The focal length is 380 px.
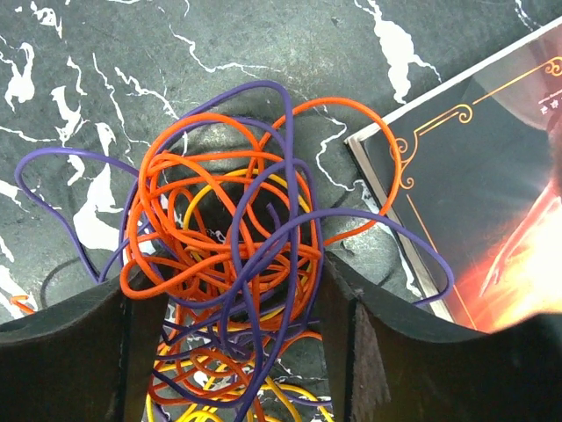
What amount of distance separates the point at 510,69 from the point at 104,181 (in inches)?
5.86

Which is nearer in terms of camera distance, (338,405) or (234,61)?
(338,405)

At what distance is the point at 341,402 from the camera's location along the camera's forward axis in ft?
0.321

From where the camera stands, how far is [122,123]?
139 millimetres

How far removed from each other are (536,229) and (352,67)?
3.48 inches

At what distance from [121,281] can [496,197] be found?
0.127 meters

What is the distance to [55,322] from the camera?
0.075 metres

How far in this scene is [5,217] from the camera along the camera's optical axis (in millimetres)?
144

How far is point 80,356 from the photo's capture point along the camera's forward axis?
6.8cm

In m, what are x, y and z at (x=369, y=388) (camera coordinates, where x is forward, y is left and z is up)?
(0.073, -0.017, -0.034)

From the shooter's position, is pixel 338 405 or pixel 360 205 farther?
pixel 360 205

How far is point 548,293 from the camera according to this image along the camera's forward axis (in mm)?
146

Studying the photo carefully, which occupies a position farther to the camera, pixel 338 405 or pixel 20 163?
pixel 20 163

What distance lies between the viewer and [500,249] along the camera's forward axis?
5.54 inches

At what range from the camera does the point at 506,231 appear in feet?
0.459

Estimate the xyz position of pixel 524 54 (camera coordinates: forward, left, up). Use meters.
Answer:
(0.129, -0.080, 0.051)

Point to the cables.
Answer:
(230, 255)

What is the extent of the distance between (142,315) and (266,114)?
0.266ft
